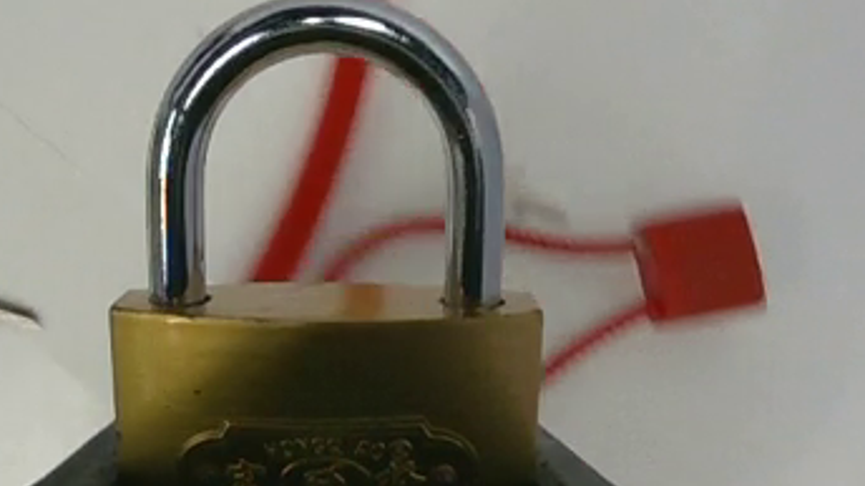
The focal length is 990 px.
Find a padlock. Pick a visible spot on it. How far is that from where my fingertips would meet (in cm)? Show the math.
Where the fingertips would meet: at (328, 434), depth ≈ 14.9 cm
Padlock: at (328, 439), depth ≈ 10.9 cm
Forward = object depth - fingertip depth = 10.9 - 14.9 = -4.0 cm
Right of the fingertips ≈ 0.0 cm
Down from the fingertips ≈ -0.4 cm
Total distance = √(forward² + right² + down²) = √((-4.0)² + 0.0² + (-0.4)²) = 4.0 cm
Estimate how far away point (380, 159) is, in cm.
30.2
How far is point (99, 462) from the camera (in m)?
0.117
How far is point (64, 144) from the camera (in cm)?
29.0
